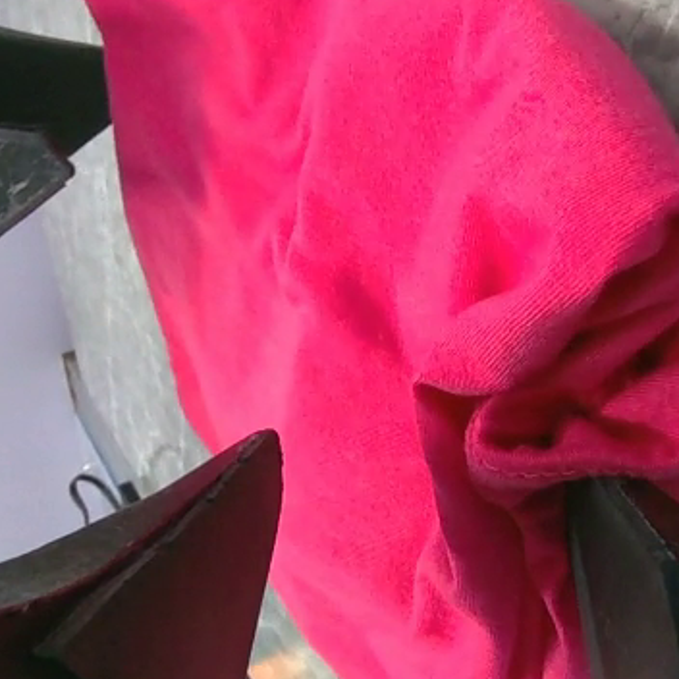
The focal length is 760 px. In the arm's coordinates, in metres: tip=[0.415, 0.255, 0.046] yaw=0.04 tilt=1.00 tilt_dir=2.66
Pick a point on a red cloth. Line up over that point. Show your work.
Red cloth: pixel (421, 213)
Spot straight below the gripper: (535, 402)
Gap right in the image ≈ -0.011 m
Gap up in the image ≈ 0.042 m
Image right, in the arm's axes = (cos(yaw), sin(yaw)) = (cos(0.04), sin(0.04)) = (0.999, 0.040)
Image up, in the arm's axes = (-sin(yaw), cos(yaw)) = (-0.040, 0.999)
Move = gap right × image right + gap up × image up = -0.011 × (0.999, 0.040) + 0.042 × (-0.040, 0.999) = (-0.013, 0.042) m
Goal = tip + move = (0.415, 0.255) + (-0.013, 0.042) = (0.402, 0.297) m
Distance to move = √((-0.013)² + 0.042²) = 0.044 m
Lined up already (within 0.02 m)? 0.044 ≥ 0.02, so no
